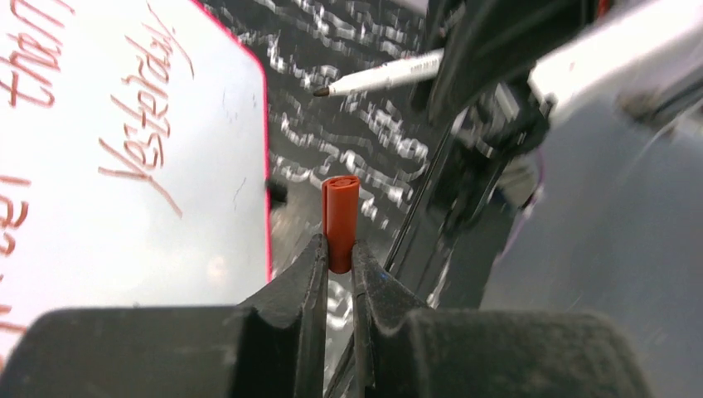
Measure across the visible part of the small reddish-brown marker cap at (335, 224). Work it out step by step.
Real size ≈ 1.2 cm
Opposite edges: (322, 224), (356, 224)
Apparent size = 356 − 322 = 34 px
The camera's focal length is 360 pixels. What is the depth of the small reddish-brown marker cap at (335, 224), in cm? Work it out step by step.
Distance = focal length × real size ÷ apparent size = 360 × 1.2 ÷ 34 = 12.7 cm
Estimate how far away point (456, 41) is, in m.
0.15
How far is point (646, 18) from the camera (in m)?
0.33
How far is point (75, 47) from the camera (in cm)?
24.6
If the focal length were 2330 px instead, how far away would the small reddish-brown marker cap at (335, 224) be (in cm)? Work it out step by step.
Distance = focal length × real size ÷ apparent size = 2330 × 1.2 ÷ 34 = 82.2 cm
